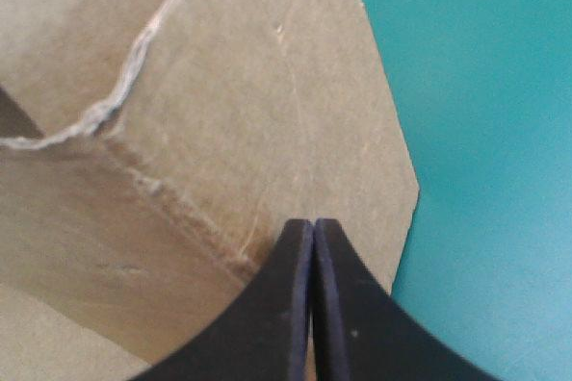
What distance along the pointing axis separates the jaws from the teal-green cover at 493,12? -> 19.5 centimetres
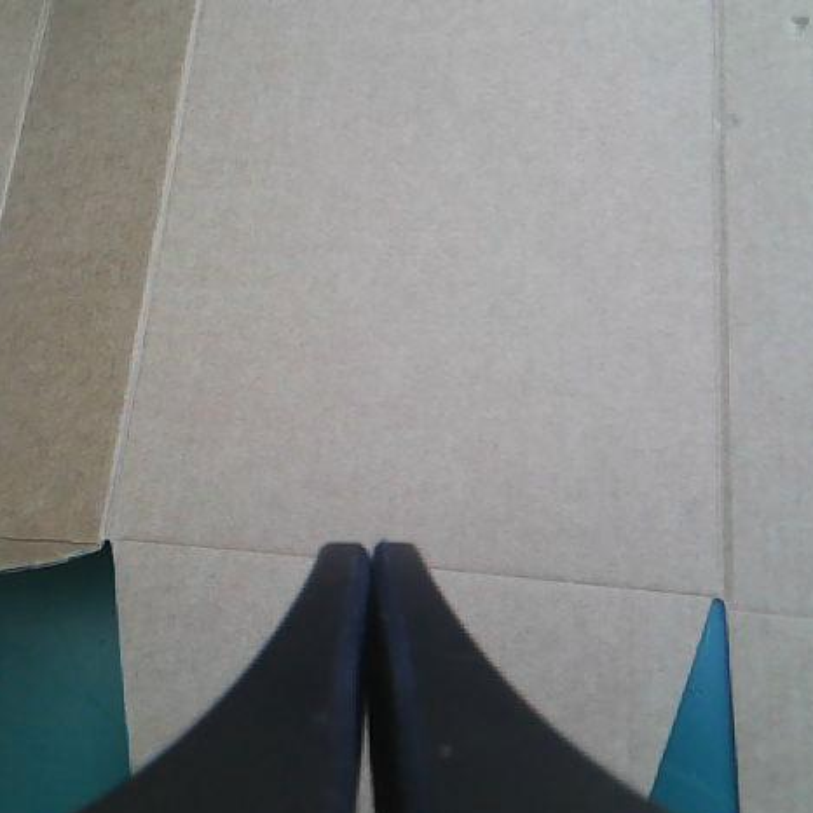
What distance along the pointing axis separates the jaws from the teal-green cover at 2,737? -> 12.4 centimetres
